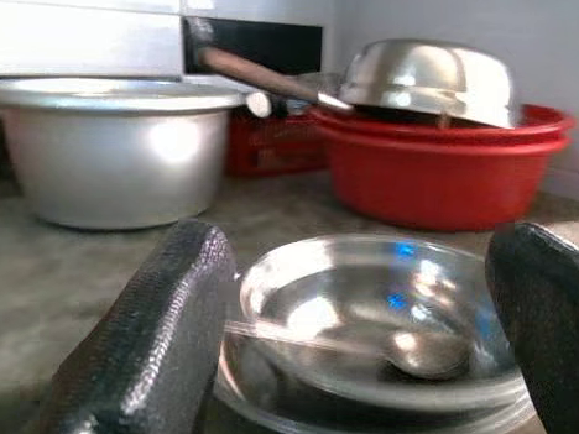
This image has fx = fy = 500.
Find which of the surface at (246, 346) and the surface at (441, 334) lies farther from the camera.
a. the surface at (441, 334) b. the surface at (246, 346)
a
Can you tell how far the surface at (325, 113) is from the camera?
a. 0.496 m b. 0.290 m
a
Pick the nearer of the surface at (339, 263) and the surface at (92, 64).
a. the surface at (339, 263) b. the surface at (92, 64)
a
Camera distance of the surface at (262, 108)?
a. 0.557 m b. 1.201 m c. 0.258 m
a
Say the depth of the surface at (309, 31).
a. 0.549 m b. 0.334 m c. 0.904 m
c
